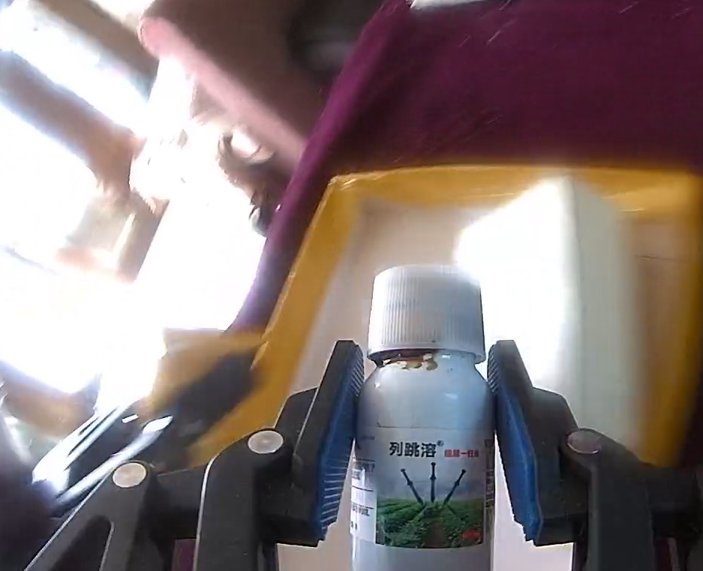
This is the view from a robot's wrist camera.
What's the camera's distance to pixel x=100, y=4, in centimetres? 231.8 centimetres
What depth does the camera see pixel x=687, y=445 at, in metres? 0.144 metres
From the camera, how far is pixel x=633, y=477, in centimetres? 6.2 centimetres
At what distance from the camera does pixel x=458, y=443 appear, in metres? 0.094 metres
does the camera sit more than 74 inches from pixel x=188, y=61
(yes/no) No
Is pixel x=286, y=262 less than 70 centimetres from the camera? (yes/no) Yes
